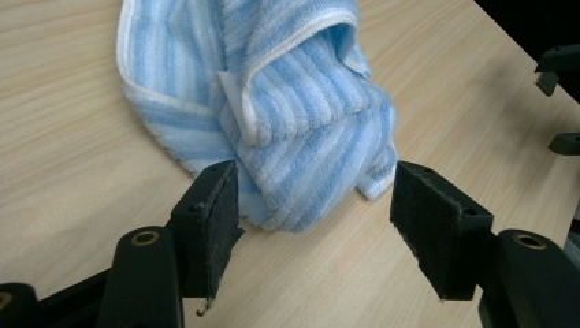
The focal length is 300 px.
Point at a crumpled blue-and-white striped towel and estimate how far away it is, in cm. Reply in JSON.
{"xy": [287, 115], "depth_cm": 13.3}
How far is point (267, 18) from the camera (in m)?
0.132
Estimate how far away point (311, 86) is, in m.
0.139
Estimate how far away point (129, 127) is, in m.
0.166
